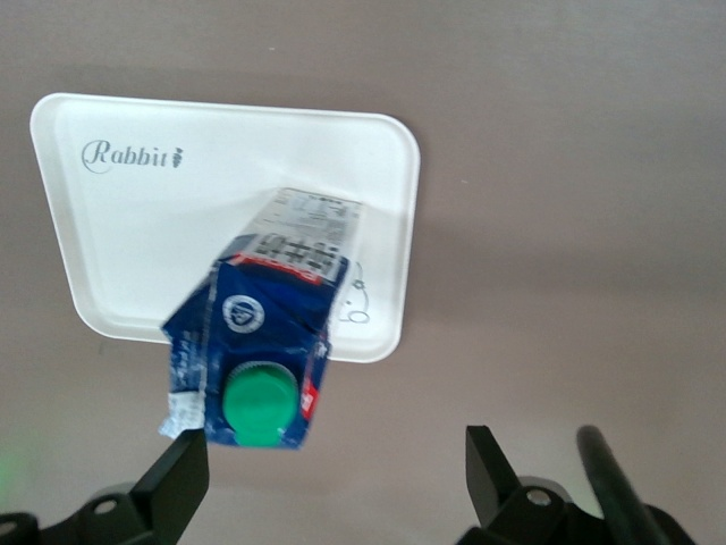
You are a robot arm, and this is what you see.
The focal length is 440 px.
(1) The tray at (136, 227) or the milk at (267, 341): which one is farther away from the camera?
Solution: The tray
